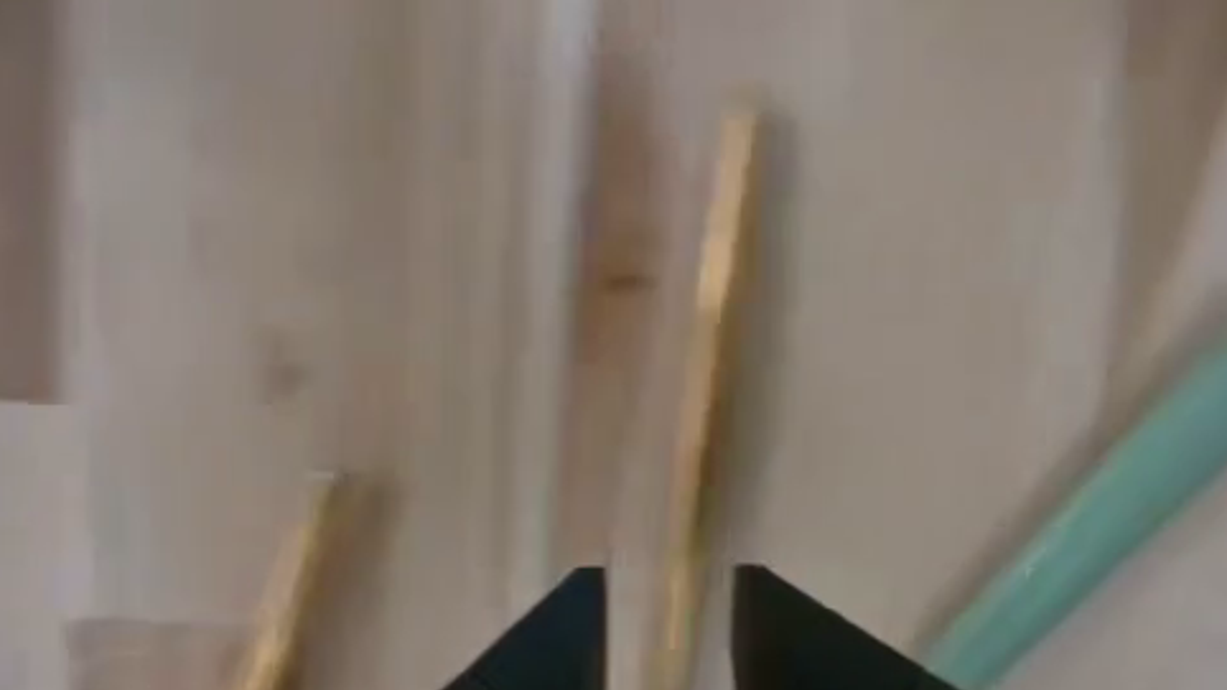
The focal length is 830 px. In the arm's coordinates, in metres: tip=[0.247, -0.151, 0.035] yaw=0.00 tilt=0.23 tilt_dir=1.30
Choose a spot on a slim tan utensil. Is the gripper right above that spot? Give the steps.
Slim tan utensil: at (736, 138)
Going straight down, the gripper lands at: (645, 538)
Error right in the image ≈ 0.016 m
Error up in the image ≈ 0.070 m
Image right, in the arm's axes = (cos(yaw), sin(yaw)) = (cos(0.00), sin(0.00)) = (1.000, 0.000)
Image up, in the arm's axes = (-sin(yaw), cos(yaw)) = (0.000, 1.000)
Move = error right × image right + error up × image up = 0.016 × (1.000, 0.000) + 0.070 × (0.000, 1.000) = (0.016, 0.070) m
Target = tip + move = (0.247, -0.151) + (0.016, 0.070) = (0.263, -0.081) m
Distance to move = √(0.016² + 0.070²) = 0.072 m
Lined up (within 0.02 m)? 0.072 ≥ 0.02, so no
